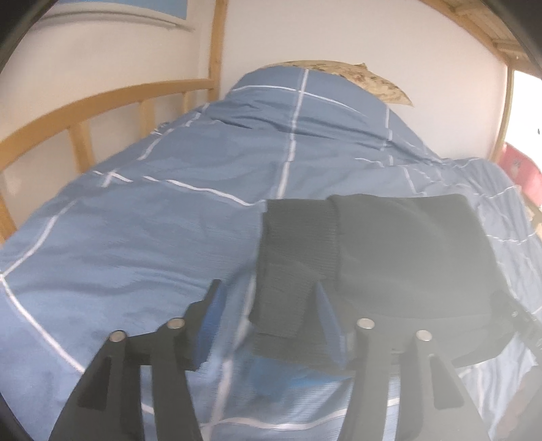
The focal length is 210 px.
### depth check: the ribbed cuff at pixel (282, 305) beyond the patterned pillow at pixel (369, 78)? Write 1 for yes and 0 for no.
0

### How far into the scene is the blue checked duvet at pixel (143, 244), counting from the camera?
That's 21.8 centimeters.

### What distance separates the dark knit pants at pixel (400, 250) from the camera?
The dark knit pants at pixel (400, 250) sits about 12.3 centimeters away.

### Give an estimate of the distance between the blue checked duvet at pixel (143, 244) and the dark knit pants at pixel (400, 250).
Just about 26.1 centimeters.

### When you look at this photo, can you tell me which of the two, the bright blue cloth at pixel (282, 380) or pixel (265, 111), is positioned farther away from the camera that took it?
It's pixel (265, 111).

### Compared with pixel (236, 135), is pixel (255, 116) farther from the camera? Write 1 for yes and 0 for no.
1

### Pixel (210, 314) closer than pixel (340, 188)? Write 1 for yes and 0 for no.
1

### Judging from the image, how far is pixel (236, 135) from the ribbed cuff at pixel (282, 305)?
Somewhere around 45.5 centimeters.

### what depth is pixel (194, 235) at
The camera is 24.6 centimeters from pixel (194, 235).

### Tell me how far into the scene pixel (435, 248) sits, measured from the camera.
About 12.4 centimeters from the camera.

